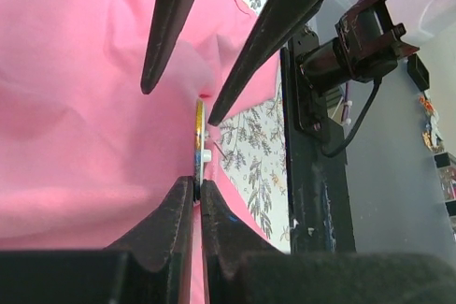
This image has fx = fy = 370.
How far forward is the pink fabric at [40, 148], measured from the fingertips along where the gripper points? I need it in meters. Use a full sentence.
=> The axial distance from the jaws to the pink fabric at [40, 148] is 0.075 meters.
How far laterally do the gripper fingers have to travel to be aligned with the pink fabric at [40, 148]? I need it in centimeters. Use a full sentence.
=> Measured left/right from the fingertips, the pink fabric at [40, 148] sits 10.9 centimeters left.
